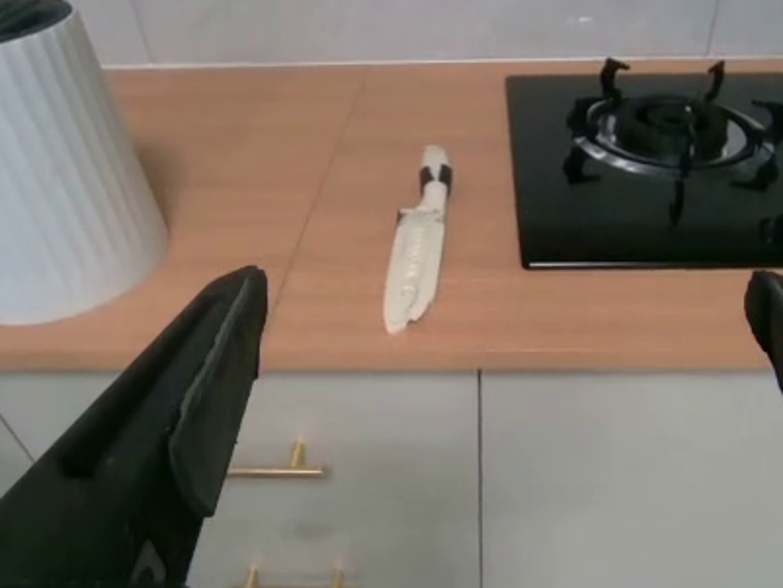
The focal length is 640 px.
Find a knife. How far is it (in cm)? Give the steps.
Location: (414, 262)
Endpoints: (394, 236), (443, 244)
Span in pixels = sqrt((443 - 394)^2 + (244 - 236)^2) = 50 px
Real span ≈ 4.2 cm
Distance from the camera = focal length * real span / span in pixels = 640 * 4.2 / 50 = 53.8 cm
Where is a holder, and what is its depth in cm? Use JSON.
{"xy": [6, 159], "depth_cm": 41.3}
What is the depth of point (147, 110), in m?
0.775
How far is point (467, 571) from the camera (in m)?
0.776
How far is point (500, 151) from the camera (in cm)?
67.7
